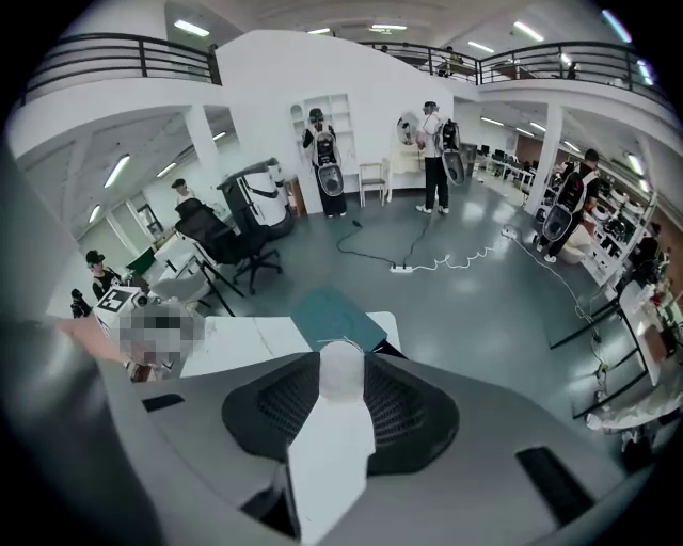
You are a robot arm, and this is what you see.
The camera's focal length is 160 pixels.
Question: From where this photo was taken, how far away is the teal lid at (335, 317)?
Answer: 1.3 feet

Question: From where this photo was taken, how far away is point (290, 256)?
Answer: 6.5 feet

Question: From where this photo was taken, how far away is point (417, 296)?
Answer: 4.3 feet

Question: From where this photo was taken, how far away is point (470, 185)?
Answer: 10.8 feet

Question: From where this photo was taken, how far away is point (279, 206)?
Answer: 7.1 feet

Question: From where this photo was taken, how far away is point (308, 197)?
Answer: 8.5 feet

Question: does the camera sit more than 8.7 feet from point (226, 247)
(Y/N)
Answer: N

